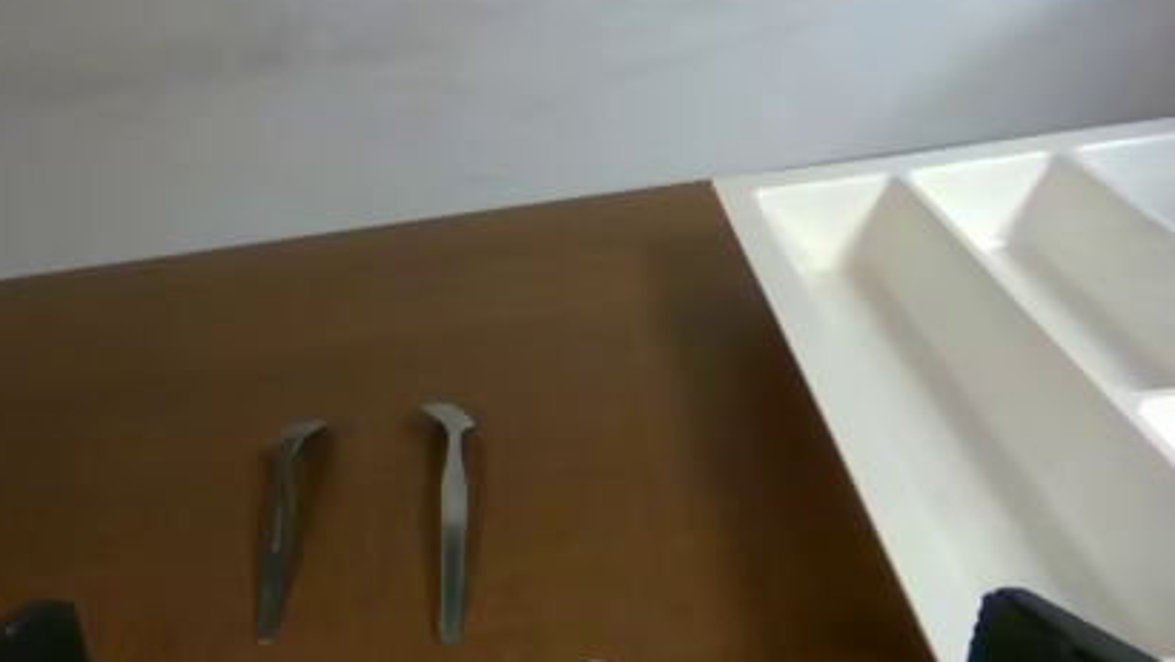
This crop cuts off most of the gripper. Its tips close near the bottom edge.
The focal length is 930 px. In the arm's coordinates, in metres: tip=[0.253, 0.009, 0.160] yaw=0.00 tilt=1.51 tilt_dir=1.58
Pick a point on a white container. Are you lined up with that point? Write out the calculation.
White container: pixel (1136, 396)
Spot straight below the gripper: below the picture
Error right in the picture ~ 0.185 m
Error up in the picture ~ 0.189 m
Picture right, in the arm's axes = (cos(yaw), sin(yaw)) = (cos(0.00), sin(0.00)) = (1.000, 0.000)
Picture up, in the arm's axes = (-sin(yaw), cos(yaw)) = (0.000, 1.000)
Move = error right * picture right + error up * picture up = 0.185 * (1.000, 0.000) + 0.189 * (0.000, 1.000) = (0.185, 0.189) m
Target = tip + move = (0.253, 0.009) + (0.185, 0.189) = (0.438, 0.198) m
Length of the move = sqrt(0.185**2 + 0.189**2) = 0.264 m
Lined up (within 0.02 m)? 0.264 >= 0.02, so no
